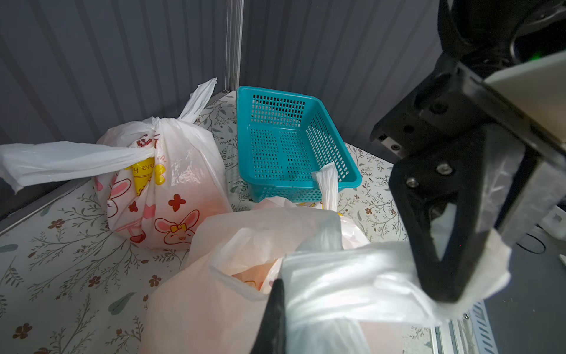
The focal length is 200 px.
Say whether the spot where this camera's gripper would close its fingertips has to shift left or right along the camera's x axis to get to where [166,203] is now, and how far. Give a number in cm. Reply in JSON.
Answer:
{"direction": "left", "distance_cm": 16.8}

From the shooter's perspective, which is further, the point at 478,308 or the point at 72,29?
the point at 478,308

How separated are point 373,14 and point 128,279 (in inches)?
29.40

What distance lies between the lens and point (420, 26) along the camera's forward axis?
48.9cm

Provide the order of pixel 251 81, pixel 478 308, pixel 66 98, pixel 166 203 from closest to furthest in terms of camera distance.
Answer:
1. pixel 166 203
2. pixel 66 98
3. pixel 478 308
4. pixel 251 81

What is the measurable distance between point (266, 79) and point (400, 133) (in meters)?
0.694

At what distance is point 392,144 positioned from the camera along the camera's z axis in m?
0.132

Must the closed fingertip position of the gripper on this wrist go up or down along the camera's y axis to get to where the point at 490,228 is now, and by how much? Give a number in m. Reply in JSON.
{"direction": "up", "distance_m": 0.030}

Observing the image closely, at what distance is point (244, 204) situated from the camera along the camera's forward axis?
440 mm

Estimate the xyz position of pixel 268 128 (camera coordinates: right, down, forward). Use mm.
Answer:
(-45, -146, 642)

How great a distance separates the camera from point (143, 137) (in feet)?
0.945

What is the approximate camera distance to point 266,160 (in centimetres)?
54.7

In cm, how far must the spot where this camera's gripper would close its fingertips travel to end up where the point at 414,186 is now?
9.2

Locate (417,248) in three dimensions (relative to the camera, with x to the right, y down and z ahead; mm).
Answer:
(66, 33, 97)

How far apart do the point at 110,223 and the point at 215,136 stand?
321 mm

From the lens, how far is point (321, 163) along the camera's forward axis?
555 millimetres

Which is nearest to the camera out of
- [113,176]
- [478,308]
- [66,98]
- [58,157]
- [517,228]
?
[517,228]

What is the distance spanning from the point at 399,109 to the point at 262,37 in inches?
26.73

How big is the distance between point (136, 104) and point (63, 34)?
165 mm

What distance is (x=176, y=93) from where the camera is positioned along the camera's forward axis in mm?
565

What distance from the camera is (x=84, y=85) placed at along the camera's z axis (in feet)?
1.192

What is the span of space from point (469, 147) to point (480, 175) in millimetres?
13

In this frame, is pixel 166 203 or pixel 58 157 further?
pixel 166 203

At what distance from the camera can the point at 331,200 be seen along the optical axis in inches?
13.03

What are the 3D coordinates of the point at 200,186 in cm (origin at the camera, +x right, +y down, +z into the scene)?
(-12.5, 1.4, 30.2)

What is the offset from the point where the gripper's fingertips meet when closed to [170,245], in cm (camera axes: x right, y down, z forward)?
(-18.6, 5.6, 23.4)

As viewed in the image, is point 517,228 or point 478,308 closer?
point 517,228
